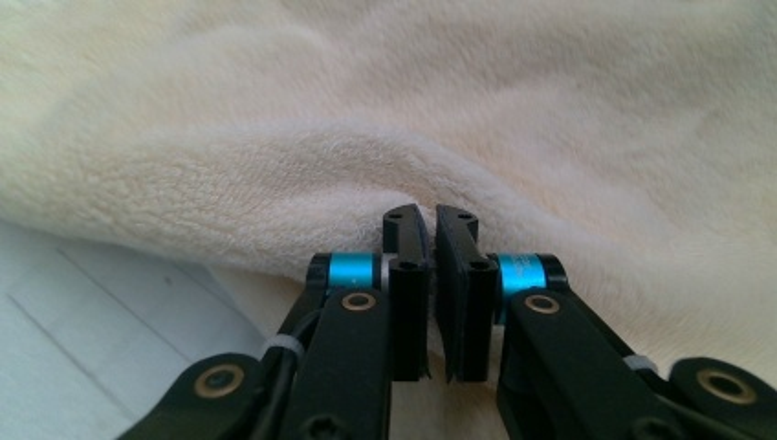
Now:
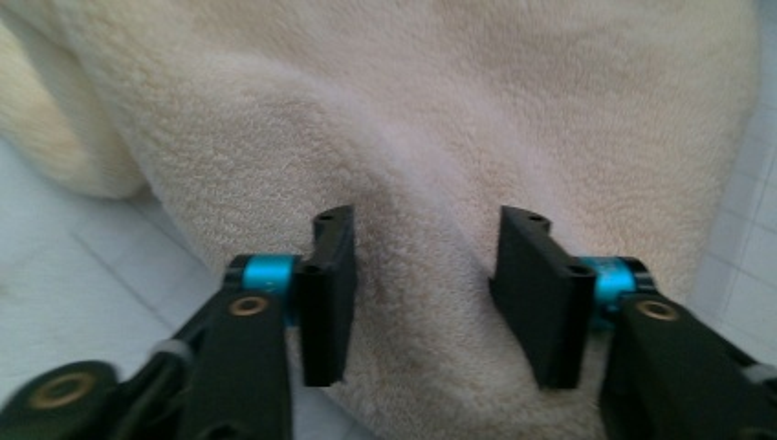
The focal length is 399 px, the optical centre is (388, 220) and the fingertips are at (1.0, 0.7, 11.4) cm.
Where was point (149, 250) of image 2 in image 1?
[90, 310]
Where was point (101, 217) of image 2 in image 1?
[41, 275]
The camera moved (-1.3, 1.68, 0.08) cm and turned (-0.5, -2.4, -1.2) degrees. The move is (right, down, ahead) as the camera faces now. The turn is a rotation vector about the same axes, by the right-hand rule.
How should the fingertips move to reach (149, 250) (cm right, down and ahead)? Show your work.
Same point in image 1: (90, 310)
Lens distortion: small
With the camera's turn undone = (90, 310) rotated by (0.5, 2.4, 1.2) degrees = (114, 298)
Parallax in y = 298 − 250 = 48 px
Pixels from centre = 298 − 220 = 78 px
Depth = (focal length × move down − pixels from centre × move ahead) ÷ parallax = (399 × 1.68 − 78 × 0.08) ÷ 48 = (670.32 − 6.24) ÷ 48 = 664.08 ÷ 48 = 13.8 cm
Right of the camera = (x − centre x) × depth ÷ focal length = (149 − 388) × 13.8 ÷ 399 = -8.3 cm
Down from the camera = (y − centre y) × depth ÷ focal length = (250 − 220) × 13.8 ÷ 399 = 1.0 cm
Offset = (right, down, depth) − fingertips = (-8.3, 1.0, 13.8) − (1.0, 0.7, 11.4) = (-9.3, 0.3, 2.4) cm
Would the fingertips close on that exact spot? no
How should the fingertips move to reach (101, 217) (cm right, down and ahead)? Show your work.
Same point in image 1: (41, 275)
Lens distortion: small
With the camera's turn undone = (41, 275) rotated by (0.5, 2.4, 1.2) degrees = (69, 263)
Parallax in y = 263 − 217 = 46 px
Pixels from centre = 263 − 220 = 43 px
Depth = (focal length × move down − pixels from centre × move ahead) ÷ parallax = (399 × 1.68 − 43 × 0.08) ÷ 46 = (670.32 − 3.44) ÷ 46 = 666.88 ÷ 46 = 14.5 cm
Right of the camera ≈ -10.6 cm
Down from the camera ≈ -0.1 cm
Offset = (right, down, depth) − fingertips = (-10.6, -0.1, 14.5) − (1.0, 0.7, 11.4) = (-11.6, -0.8, 3.1) cm
Would the fingertips close on that exact spot? no
